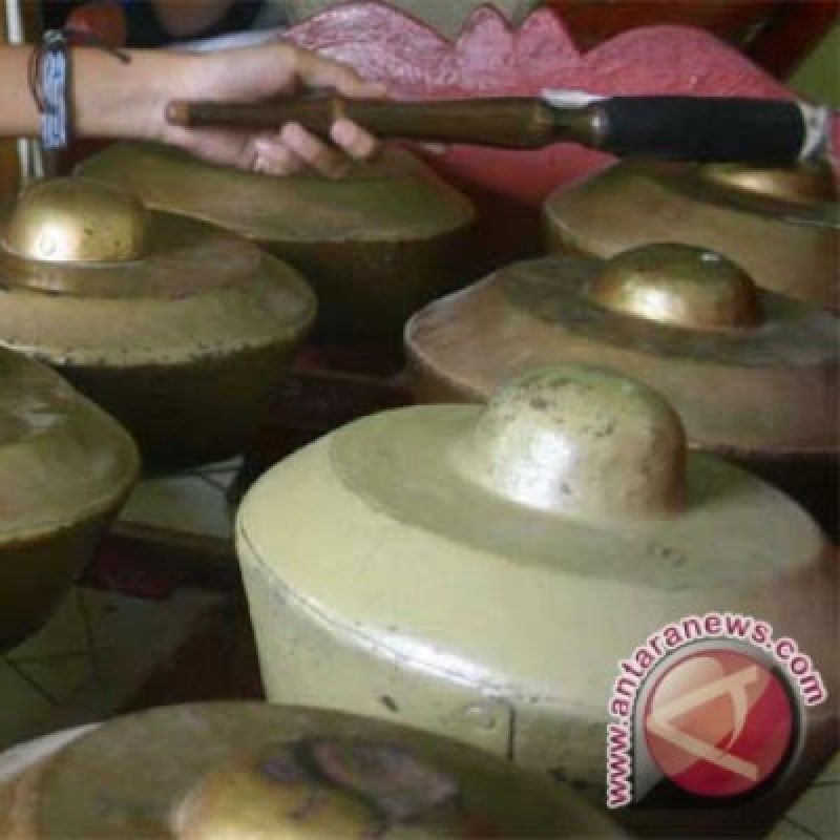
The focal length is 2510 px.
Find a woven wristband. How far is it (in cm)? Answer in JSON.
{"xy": [58, 81], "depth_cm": 132.9}
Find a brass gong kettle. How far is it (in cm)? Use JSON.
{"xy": [108, 307], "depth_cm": 109.0}
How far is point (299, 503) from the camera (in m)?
0.897
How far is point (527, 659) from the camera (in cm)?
82.8
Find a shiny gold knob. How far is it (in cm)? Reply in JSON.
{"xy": [578, 443], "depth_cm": 87.7}
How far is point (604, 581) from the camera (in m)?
0.843
